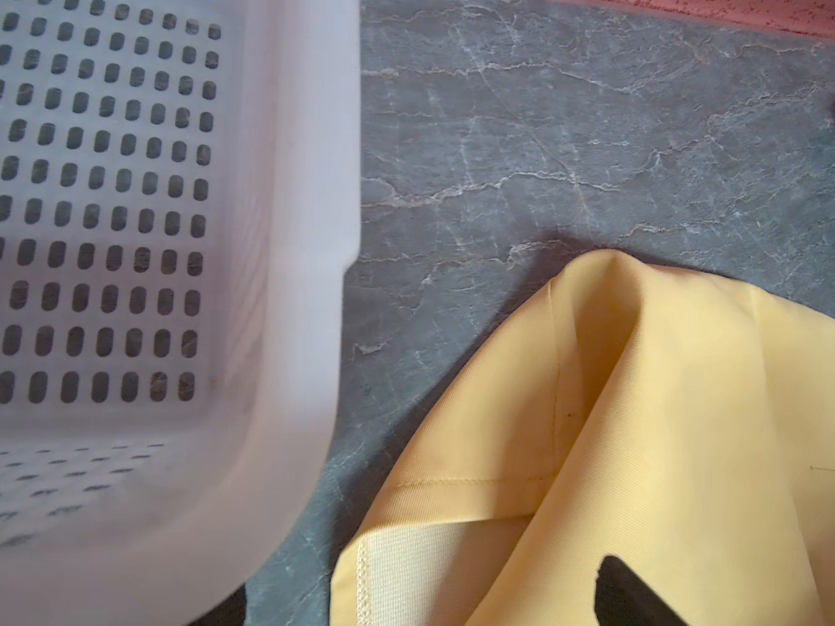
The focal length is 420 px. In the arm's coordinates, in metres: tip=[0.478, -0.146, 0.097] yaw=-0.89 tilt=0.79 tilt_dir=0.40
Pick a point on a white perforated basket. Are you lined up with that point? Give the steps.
White perforated basket: at (97, 139)
Going straight down, the gripper lands at: (373, 537)
Error right in the image ~ -0.118 m
Error up in the image ~ 0.146 m
Image right, in the arm's axes = (cos(yaw), sin(yaw)) = (cos(-0.89), sin(-0.89)) = (0.629, -0.777)
Image up, in the arm's axes = (-sin(yaw), cos(yaw)) = (0.777, 0.629)
Move = error right * image right + error up * image up = -0.118 * (0.629, -0.777) + 0.146 * (0.777, 0.629) = (0.039, 0.184) m
New position = tip + move = (0.478, -0.146) + (0.039, 0.184) = (0.517, 0.038) m
Length of the move = sqrt(0.039**2 + 0.184**2) = 0.188 m
Lined up (within 0.02 m)? 0.188 >= 0.02, so no
